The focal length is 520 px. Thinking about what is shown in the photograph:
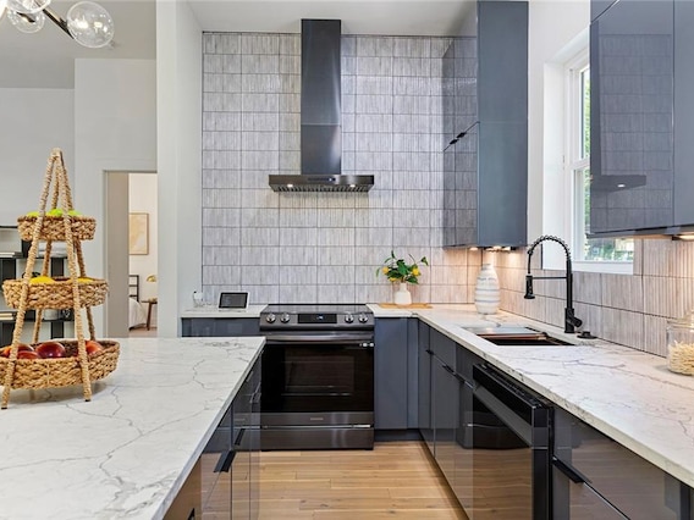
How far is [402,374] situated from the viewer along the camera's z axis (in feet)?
11.6

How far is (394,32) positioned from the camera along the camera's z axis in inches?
159

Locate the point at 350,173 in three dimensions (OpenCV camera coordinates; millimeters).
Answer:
(24, -681, 4118)

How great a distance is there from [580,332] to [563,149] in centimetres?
112

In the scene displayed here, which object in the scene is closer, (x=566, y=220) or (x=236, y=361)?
(x=236, y=361)

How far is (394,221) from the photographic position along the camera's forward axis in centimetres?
413

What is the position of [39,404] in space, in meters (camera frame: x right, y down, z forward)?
(-0.74, 0.35, 1.25)

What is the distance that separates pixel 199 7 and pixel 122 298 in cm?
330

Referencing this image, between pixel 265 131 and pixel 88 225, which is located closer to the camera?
pixel 88 225

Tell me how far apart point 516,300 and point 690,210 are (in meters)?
2.14

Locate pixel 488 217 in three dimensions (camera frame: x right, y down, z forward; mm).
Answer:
(873, -261, 3235)

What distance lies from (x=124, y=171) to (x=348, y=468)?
3.32m

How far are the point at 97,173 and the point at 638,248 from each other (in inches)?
173

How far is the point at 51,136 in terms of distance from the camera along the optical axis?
533 cm

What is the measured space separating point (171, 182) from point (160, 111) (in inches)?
17.9

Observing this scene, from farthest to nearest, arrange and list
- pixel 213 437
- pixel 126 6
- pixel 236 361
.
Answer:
pixel 126 6 → pixel 236 361 → pixel 213 437

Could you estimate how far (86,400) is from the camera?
1.28 meters

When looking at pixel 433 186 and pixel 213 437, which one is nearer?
pixel 213 437

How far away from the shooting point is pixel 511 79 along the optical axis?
128 inches

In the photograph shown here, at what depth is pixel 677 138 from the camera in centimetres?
137

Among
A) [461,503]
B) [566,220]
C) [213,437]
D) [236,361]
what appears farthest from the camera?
[566,220]

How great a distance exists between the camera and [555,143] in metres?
3.03

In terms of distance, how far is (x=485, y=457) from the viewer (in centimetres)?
206
